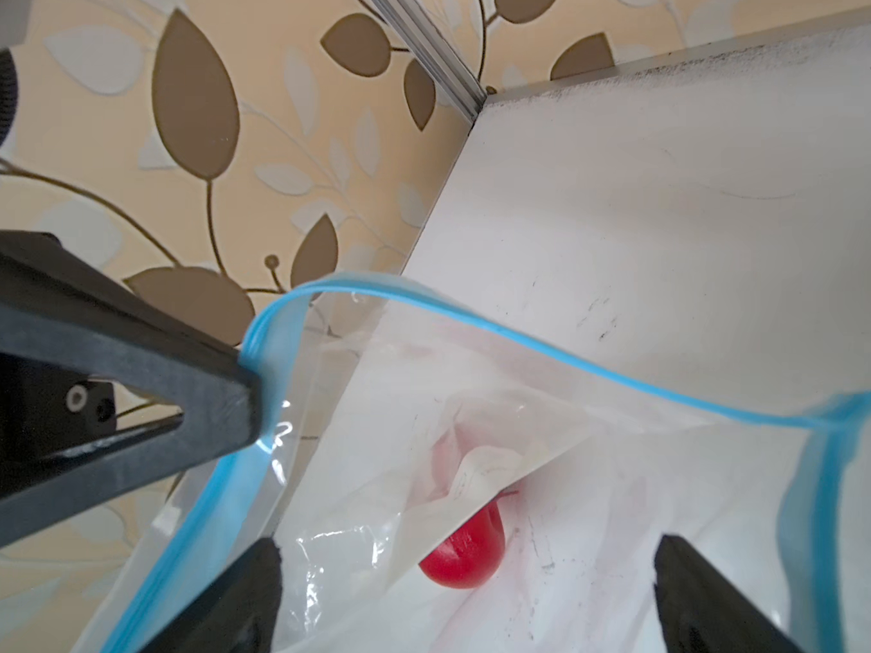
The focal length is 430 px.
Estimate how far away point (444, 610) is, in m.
0.351
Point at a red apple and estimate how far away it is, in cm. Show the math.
Position in the image: (467, 556)
Edges: (454, 531), (492, 575)
Apparent span = √((492 − 454)² + (575 − 531)²) = 58 px
Real span ≈ 3.7 cm
Depth = focal length × real span / apparent span = 430 × 3.7 / 58 = 27.4 cm
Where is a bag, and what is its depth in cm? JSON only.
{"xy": [626, 475], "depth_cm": 30.4}
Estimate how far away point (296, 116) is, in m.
0.534
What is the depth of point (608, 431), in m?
0.325
